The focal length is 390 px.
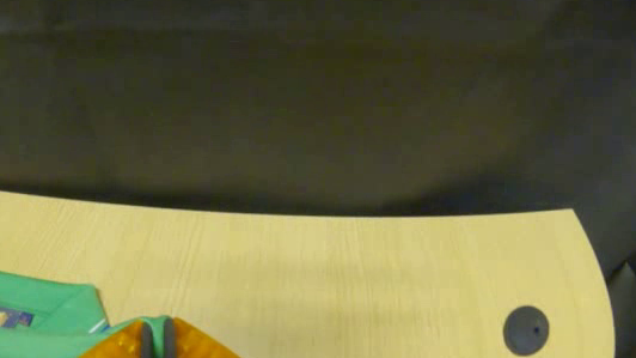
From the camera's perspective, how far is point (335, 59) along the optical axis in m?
0.237

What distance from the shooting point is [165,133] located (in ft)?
0.876

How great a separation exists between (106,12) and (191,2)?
0.186 feet

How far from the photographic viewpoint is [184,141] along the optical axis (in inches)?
10.77

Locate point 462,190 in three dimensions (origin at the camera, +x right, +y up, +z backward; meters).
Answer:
(0.140, -0.014, -0.348)

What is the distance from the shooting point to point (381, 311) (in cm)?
27.7

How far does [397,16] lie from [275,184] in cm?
17.6

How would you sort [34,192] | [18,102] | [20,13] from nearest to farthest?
[20,13], [18,102], [34,192]

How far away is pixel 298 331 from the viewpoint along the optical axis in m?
0.253

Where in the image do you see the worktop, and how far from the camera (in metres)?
(344, 289), 0.287 metres

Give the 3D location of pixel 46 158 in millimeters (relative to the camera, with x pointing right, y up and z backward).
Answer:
(-233, 18, -272)

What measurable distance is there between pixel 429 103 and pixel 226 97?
0.480ft

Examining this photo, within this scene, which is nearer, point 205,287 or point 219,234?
point 205,287

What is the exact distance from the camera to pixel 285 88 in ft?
0.818

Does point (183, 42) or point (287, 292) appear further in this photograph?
point (287, 292)

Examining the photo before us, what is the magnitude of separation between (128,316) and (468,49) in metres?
0.309

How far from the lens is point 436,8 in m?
0.215

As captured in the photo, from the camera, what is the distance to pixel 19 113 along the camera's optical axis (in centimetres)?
23.5

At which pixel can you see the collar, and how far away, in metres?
(2, 301), 0.195 metres
